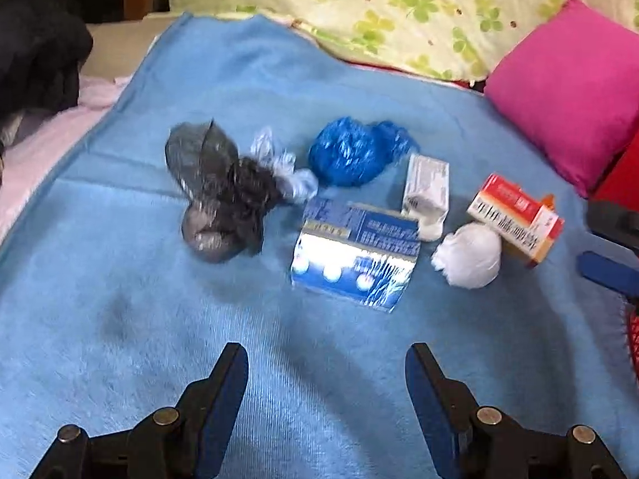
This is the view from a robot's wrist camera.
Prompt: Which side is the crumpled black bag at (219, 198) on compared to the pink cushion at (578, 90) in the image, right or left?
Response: left

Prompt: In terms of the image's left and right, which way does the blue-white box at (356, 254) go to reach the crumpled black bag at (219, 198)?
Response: left

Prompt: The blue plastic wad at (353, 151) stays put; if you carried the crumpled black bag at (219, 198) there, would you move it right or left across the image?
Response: right

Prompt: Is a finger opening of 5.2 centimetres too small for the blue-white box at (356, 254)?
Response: yep

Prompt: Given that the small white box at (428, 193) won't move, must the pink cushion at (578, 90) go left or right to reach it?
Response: left

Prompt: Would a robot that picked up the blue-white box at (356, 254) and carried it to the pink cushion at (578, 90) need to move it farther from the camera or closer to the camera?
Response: farther

